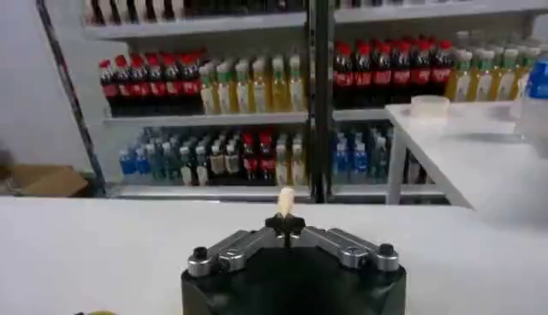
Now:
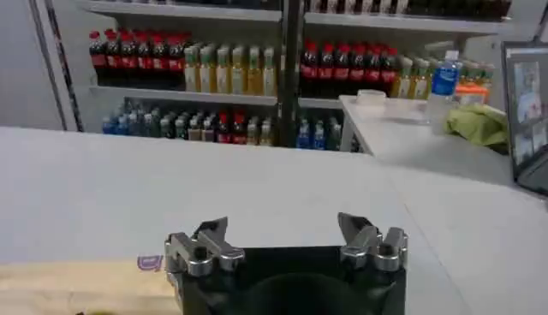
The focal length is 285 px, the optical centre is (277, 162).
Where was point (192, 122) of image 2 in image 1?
[213, 148]
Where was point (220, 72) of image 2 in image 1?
[240, 90]
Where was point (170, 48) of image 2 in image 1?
[184, 69]
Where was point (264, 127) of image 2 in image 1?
[294, 147]
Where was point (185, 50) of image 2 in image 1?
[200, 69]
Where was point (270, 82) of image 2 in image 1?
[298, 95]
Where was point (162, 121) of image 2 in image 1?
[181, 150]
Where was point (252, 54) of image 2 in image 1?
[275, 66]
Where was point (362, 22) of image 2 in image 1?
[404, 14]
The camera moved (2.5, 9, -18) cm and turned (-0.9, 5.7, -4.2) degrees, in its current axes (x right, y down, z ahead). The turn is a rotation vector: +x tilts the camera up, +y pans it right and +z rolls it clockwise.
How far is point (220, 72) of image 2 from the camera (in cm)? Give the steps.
Match in image 1: (240, 90)
Lens distortion: small
Corrected for the turn = (240, 90) rotated by (0.9, -5.7, 4.2) degrees = (216, 80)
Disparity in y = 80 − 72 = 8 px, too small to triangulate
Depth by eye ≈ 128.6 cm
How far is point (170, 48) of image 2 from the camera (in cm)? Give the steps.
Match in image 1: (184, 69)
Lens distortion: small
Corrected for the turn = (184, 69) rotated by (0.9, -5.7, 4.2) degrees = (159, 52)
Disparity in x = 159 − 170 = -11 px
Pixels from centre = 159 − 277 = -118 px
Depth = (focal length × move right − pixels from centre × move ahead) / disparity = (285 × 2.5 − (-118) × (-18)) / (-11) = (712.5 − 2124) / (-11) = -1411.5 / (-11) = 128.3 cm
